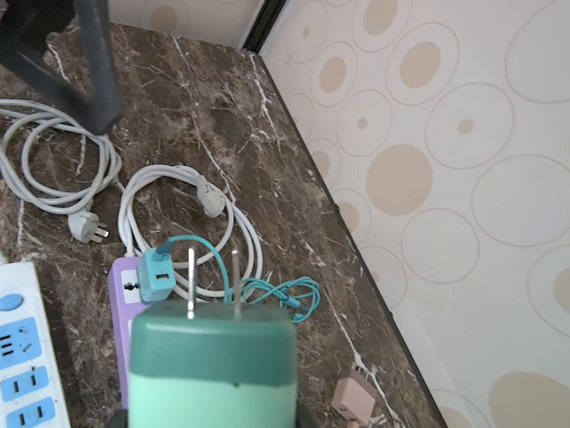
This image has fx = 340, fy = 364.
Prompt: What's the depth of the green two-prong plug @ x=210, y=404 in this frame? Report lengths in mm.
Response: 71 mm.

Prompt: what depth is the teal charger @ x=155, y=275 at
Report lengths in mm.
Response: 294 mm.

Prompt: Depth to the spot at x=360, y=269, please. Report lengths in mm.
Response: 585 mm.

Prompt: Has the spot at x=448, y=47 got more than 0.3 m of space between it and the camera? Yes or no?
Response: Yes.

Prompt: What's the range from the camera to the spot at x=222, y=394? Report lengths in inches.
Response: 2.8 in.

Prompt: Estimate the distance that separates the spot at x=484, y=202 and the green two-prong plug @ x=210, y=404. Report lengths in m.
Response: 0.522 m.

